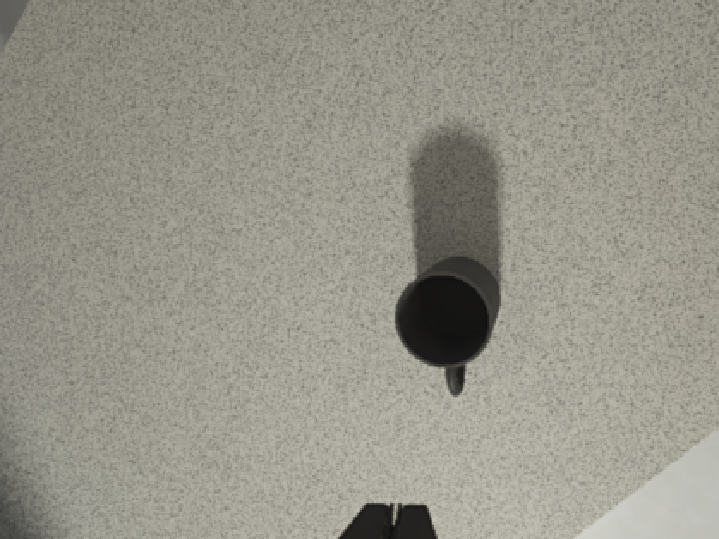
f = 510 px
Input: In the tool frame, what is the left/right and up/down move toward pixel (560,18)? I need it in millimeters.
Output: 107 millimetres right, then 243 millimetres up
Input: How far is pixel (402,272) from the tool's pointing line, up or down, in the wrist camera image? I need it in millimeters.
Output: 26 millimetres up
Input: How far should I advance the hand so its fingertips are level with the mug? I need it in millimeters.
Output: 377 millimetres
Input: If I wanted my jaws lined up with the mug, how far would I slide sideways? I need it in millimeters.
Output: 15 millimetres right
